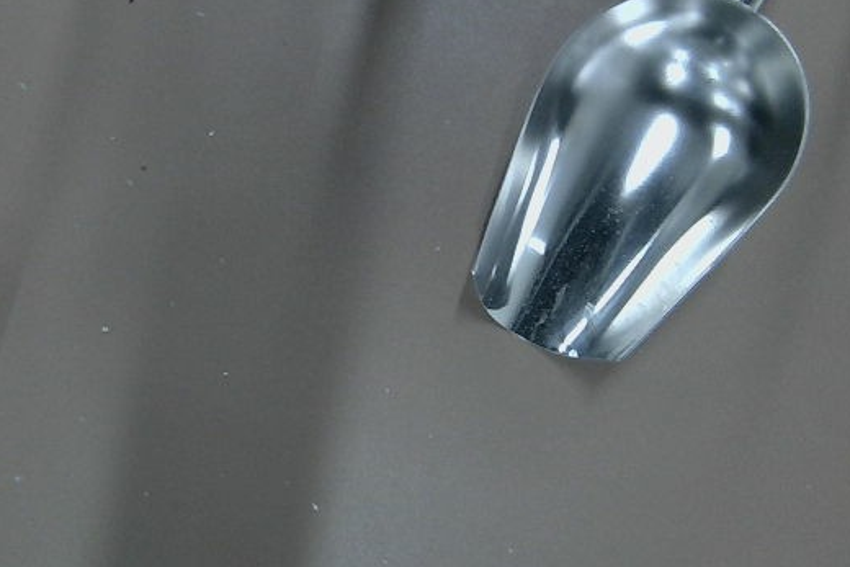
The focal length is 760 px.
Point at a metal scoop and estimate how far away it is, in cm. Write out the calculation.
Position in the image: (649, 200)
Edge pixels: (572, 35), (795, 165)
Apparent span = √((795 - 572)² + (165 - 35)²) = 258 px
Real span ≈ 9.5 cm
Depth = focal length × real span / apparent span = 760 × 9.5 / 258 = 28.0 cm
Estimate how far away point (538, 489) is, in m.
0.320
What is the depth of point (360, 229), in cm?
32.4
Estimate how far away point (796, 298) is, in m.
0.317
